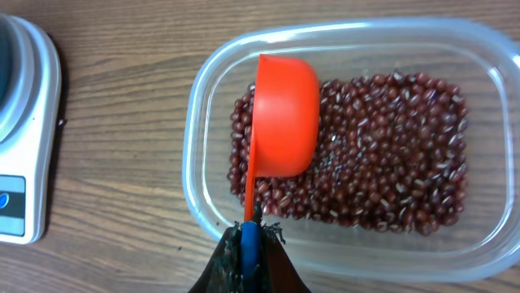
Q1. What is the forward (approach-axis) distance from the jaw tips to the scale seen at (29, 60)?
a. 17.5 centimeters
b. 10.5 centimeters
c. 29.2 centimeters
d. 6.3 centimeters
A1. a

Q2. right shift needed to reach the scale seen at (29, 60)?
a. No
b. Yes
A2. a

